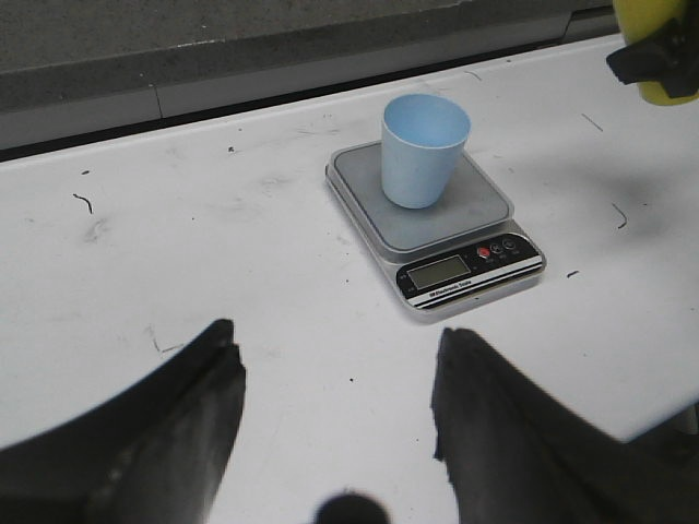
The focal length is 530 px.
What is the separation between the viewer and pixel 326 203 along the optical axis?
1.795 feet

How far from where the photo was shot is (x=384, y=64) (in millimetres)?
688

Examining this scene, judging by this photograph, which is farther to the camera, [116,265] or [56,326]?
[116,265]

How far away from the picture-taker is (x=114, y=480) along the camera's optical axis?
0.208 feet

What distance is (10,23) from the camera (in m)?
0.549

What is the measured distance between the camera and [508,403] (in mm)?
86

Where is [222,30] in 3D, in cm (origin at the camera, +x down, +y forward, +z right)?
(-22.1, 57.2, -13.6)

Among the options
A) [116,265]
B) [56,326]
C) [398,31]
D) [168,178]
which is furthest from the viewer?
[398,31]

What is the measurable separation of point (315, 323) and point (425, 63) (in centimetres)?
42.9

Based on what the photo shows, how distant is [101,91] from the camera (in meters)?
0.546

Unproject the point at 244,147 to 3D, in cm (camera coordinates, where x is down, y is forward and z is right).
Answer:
(-10.0, 59.6, -11.8)

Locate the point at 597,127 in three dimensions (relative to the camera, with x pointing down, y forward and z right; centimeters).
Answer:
(-13.8, 67.2, 30.8)

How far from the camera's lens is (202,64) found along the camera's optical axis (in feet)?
1.874

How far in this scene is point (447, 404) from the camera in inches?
4.54

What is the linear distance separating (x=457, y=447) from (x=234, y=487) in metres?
0.298

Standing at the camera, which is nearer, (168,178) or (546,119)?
(168,178)

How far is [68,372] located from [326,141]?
35.0cm

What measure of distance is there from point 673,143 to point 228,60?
0.537 meters

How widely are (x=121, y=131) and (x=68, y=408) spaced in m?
0.323

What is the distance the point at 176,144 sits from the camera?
59.1 centimetres

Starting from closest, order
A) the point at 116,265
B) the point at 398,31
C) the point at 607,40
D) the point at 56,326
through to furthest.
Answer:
1. the point at 56,326
2. the point at 116,265
3. the point at 398,31
4. the point at 607,40

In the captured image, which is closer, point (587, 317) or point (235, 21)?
point (587, 317)

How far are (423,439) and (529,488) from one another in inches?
13.12
